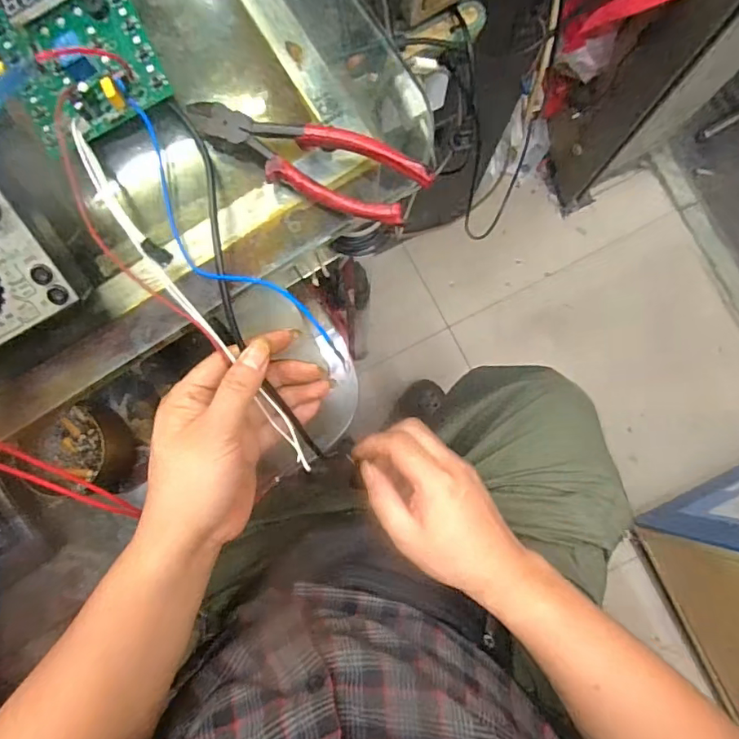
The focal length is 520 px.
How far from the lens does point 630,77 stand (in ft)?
3.045

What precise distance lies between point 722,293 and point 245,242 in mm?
1241

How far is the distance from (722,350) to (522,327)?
1.500 feet

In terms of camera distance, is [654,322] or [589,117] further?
[654,322]

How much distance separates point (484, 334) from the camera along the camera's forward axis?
119.2 centimetres

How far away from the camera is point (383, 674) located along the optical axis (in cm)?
32.7

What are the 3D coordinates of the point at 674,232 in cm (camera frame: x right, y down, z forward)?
(68.7, -30.1, 124.9)

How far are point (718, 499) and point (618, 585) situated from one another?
0.316 metres

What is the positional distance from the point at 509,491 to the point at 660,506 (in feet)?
2.201

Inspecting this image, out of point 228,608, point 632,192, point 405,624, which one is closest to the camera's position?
point 405,624

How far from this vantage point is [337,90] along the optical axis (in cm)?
52.4

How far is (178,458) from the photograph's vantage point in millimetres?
305

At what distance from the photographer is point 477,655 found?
0.403m

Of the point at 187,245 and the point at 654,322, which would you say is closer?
the point at 187,245

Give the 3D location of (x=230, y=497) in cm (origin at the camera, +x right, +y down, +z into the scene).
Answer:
(-8.8, 8.1, 31.4)

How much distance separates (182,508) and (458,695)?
0.221 meters

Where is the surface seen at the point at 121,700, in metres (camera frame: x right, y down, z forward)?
(-0.151, 0.201, 0.289)

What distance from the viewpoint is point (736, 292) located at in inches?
48.10

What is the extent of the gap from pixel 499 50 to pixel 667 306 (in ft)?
2.356

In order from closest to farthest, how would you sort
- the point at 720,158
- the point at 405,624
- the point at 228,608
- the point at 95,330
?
the point at 95,330
the point at 405,624
the point at 228,608
the point at 720,158

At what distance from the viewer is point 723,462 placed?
1129 millimetres

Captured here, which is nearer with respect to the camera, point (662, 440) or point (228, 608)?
point (228, 608)

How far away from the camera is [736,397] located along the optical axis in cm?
117.3
